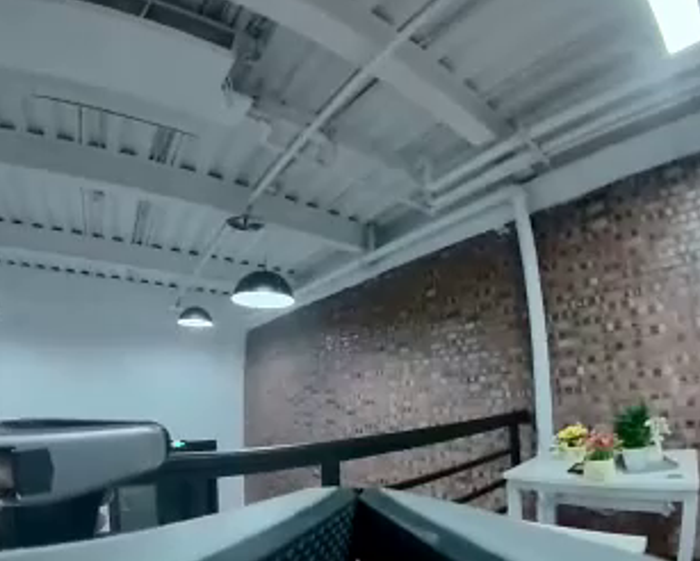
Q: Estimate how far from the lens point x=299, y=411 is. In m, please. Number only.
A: 4.34
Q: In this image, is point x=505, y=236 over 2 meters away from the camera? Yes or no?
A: Yes
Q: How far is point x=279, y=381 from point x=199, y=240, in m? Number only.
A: 2.36
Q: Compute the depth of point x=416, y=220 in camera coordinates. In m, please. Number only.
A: 3.35
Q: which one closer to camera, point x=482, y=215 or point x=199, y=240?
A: point x=482, y=215
